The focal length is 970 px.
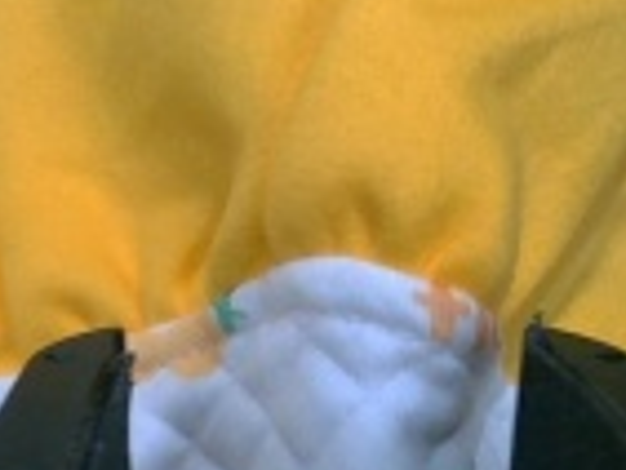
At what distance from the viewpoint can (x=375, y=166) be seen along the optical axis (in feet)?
0.43

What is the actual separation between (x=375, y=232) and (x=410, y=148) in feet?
0.04

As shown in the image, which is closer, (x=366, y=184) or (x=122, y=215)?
(x=366, y=184)

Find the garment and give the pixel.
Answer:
(326, 263)

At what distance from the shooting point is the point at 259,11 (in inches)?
5.85

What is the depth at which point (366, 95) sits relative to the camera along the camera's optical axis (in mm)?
136

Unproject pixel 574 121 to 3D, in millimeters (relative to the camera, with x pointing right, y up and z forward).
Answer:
(38, 16, 150)

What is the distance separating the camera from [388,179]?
13.2 centimetres

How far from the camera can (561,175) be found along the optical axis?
14.9 centimetres

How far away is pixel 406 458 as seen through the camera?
0.09m

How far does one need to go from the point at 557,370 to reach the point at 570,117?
64mm

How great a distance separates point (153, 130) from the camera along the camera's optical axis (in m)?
0.16

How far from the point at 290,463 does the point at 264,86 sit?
6.8cm

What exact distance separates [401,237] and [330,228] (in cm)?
1.0

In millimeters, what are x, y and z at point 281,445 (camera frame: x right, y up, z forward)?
(-3, -22, 97)

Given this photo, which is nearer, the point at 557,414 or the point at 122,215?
the point at 557,414

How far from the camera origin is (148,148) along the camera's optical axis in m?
0.16
